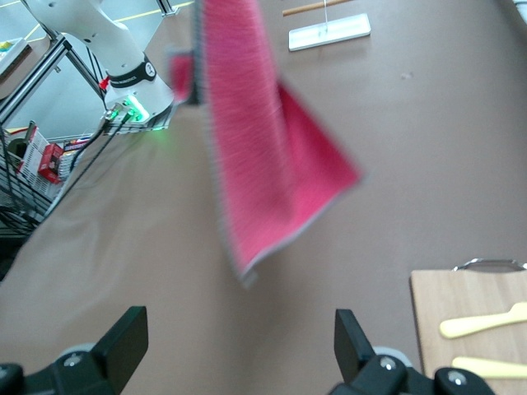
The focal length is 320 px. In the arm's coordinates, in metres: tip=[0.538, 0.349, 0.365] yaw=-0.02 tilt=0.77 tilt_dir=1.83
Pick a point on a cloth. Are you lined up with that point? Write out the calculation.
Cloth: pixel (263, 164)
Spot straight below the gripper: (323, 383)
Gap right in the image ≈ 0.007 m (measured in the arm's xy plane; from this camera angle, the point appears left of the landing spot)
Gap up in the image ≈ 0.114 m
Image right, in the arm's axes = (cos(yaw), sin(yaw)) = (cos(-0.02), sin(-0.02)) = (1.000, -0.020)
Image up, in the arm's axes = (-sin(yaw), cos(yaw)) = (0.020, 1.000)
Move = gap right × image right + gap up × image up = 0.007 × (1.000, -0.020) + 0.114 × (0.020, 1.000) = (0.009, 0.114) m
Target = tip + move = (0.538, 0.349) + (0.009, 0.114) = (0.547, 0.463) m
Distance to move = √(0.009² + 0.114²) = 0.114 m
Lined up (within 0.02 m)? 0.114 ≥ 0.02, so no
